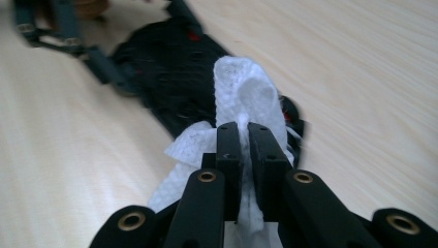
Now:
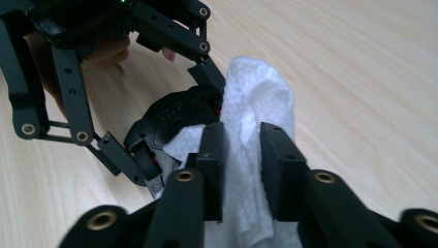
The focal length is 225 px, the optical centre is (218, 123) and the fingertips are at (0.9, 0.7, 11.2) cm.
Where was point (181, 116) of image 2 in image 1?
[160, 38]
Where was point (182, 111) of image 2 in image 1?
[161, 35]
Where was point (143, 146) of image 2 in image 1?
[128, 60]
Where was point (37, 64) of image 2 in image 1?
out of view
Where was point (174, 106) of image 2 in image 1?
[153, 32]
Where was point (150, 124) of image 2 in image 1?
[133, 45]
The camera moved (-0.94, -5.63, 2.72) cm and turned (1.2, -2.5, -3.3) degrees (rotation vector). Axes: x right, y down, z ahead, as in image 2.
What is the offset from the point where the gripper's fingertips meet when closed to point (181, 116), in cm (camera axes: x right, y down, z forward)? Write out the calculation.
Match in image 1: (160, 38)
Lens distortion: small
Without the rotation = (160, 38) rotated by (-1.2, 2.5, 3.3) degrees = (176, 41)
Parallax in y = 41 − 116 = -75 px
Pixels from centre = 41 − 123 = -82 px
Depth = (focal length × move down − pixels from centre × move ahead) / parallax = (225 × (-5.63) − (-82) × 2.72) / (-75) = (-1266.75 − (-223.04)) / (-75) = -1043.71 / (-75) = 13.9 cm
Right of the camera = (x − centre x) × depth / focal length = (181 − 218) × 13.9 / 225 = -2.3 cm
Down from the camera = (y − centre y) × depth / focal length = (116 − 123) × 13.9 / 225 = -0.4 cm
From the fingertips = (right, down, depth) − fingertips = (-2.3, -0.4, 13.9) − (0.9, 0.7, 11.2) = (-3.2, -1.1, 2.7) cm
Between the fingers? no
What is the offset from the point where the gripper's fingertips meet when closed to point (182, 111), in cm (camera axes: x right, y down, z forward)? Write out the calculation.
Match in image 1: (161, 35)
Lens distortion: small
Without the rotation = (161, 35) rotated by (-1.2, 2.5, 3.3) degrees = (177, 38)
Parallax in y = 38 − 111 = -73 px
Pixels from centre = 38 − 123 = -85 px
Depth = (focal length × move down − pixels from centre × move ahead) / parallax = (225 × (-5.63) − (-85) × 2.72) / (-73) = (-1266.75 − (-231.2)) / (-73) = -1035.55 / (-73) = 14.2 cm
Right of the camera = (x − centre x) × depth / focal length = (182 − 218) × 14.2 / 225 = -2.3 cm
Down from the camera = (y − centre y) × depth / focal length = (111 − 123) × 14.2 / 225 = -0.8 cm
From the fingertips = (right, down, depth) − fingertips = (-2.3, -0.8, 14.2) − (0.9, 0.7, 11.2) = (-3.2, -1.5, 3.0) cm
Between the fingers? no
